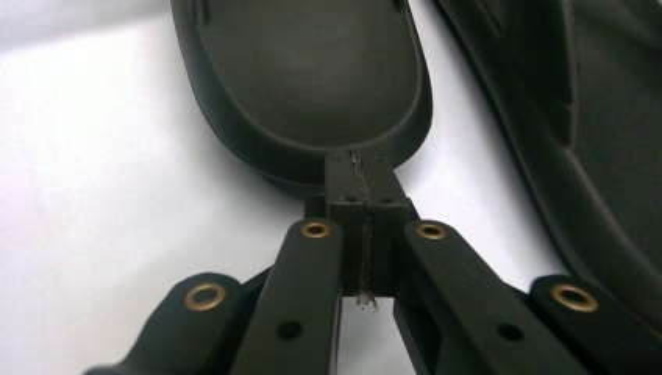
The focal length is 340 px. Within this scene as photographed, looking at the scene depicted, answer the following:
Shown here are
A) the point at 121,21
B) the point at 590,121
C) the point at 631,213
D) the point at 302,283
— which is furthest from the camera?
the point at 121,21

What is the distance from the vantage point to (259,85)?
0.12 metres

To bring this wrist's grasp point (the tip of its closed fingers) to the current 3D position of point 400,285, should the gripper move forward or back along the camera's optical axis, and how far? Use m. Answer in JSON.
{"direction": "back", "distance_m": 0.027}

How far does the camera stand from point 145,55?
155 millimetres

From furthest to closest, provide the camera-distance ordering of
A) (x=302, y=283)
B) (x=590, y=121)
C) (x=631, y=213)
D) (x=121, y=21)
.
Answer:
(x=121, y=21) → (x=590, y=121) → (x=631, y=213) → (x=302, y=283)

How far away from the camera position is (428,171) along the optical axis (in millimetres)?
140

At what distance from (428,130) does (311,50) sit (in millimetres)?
55

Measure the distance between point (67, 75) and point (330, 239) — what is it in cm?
14.8

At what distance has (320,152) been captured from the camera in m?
0.10

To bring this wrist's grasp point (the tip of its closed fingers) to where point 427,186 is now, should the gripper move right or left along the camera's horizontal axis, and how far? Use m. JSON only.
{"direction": "right", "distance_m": 0.034}

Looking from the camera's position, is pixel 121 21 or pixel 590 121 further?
pixel 121 21

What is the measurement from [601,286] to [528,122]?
0.203 feet

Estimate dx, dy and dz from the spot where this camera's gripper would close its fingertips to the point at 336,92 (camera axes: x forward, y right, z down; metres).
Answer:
(0.015, -0.003, -0.030)

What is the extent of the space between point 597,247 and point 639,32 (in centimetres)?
13.2

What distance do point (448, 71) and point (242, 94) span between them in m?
0.11

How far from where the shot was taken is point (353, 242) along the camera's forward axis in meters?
0.08

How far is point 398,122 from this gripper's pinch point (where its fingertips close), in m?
0.03

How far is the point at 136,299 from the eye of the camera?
10.5cm

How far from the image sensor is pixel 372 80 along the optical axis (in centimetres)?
12.8

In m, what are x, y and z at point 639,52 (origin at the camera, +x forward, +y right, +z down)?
(0.160, 0.146, -0.064)

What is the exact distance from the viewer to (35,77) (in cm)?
14.3

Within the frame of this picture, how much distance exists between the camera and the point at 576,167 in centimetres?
11.6

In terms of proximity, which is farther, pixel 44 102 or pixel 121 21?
pixel 121 21

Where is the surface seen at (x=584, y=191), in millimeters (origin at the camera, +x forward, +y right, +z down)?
(114, 86, 1)

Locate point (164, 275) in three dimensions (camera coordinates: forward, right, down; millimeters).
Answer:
(109, -54, 28)
